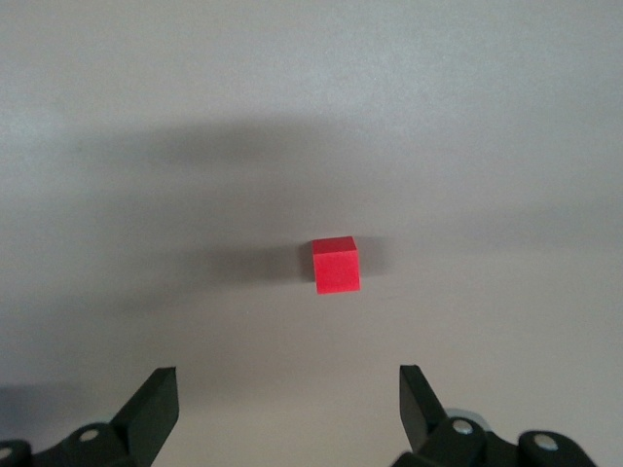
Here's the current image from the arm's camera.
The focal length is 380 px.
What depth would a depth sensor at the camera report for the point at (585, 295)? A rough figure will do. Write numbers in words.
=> thirty-five centimetres
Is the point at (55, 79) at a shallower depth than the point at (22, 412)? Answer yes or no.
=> yes
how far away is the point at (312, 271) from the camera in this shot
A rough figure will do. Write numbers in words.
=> thirty-four centimetres
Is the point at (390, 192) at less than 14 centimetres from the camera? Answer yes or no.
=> no
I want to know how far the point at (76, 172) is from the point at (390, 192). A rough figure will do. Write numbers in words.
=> twenty-six centimetres
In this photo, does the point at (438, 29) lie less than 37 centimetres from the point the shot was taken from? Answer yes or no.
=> yes
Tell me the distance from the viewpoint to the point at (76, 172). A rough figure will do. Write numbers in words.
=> thirty centimetres
